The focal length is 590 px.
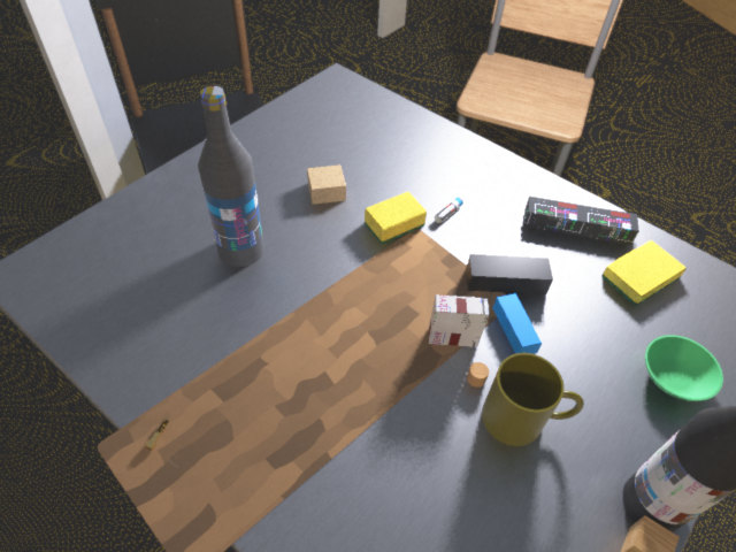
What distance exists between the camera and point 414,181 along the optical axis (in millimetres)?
1117

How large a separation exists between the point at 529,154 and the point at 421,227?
179.9 centimetres

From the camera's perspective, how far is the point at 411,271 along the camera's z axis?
974 millimetres

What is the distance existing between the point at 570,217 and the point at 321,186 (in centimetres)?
43.6

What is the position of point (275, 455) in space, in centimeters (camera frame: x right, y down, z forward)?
(-12.0, 23.3, 76.7)

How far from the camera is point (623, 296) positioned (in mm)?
960

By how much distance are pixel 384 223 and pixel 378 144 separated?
25.8cm

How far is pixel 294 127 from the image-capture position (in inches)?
47.44

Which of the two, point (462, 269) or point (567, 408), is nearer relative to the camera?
point (567, 408)

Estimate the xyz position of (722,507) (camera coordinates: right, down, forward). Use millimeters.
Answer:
(1012, 661, 1691)

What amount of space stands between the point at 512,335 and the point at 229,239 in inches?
17.85

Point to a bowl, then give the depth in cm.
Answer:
[683, 368], 87.5 cm

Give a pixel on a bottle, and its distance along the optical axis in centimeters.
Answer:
(229, 186), 83.3 centimeters

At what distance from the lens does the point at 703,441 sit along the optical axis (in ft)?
1.952

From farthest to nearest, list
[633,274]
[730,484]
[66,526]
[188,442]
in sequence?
1. [66,526]
2. [633,274]
3. [188,442]
4. [730,484]

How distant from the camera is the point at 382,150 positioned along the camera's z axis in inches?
46.08

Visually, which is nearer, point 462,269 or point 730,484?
point 730,484

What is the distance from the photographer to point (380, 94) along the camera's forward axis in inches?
50.75

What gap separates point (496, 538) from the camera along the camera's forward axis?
0.715 meters

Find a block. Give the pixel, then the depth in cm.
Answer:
(508, 274), 92.9 cm

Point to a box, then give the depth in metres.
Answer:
[458, 320], 0.835 metres
